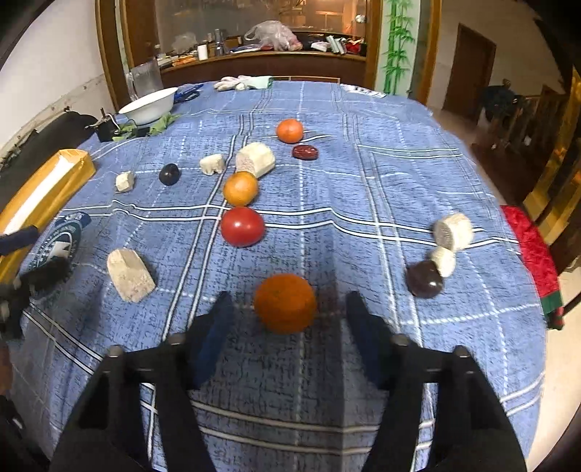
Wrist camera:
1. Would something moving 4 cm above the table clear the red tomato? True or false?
true
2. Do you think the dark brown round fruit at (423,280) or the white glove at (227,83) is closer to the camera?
the dark brown round fruit
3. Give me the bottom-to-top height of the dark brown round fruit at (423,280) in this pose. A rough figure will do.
about 2 cm
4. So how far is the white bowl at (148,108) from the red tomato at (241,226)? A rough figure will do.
about 42 cm
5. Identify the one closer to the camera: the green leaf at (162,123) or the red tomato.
the red tomato
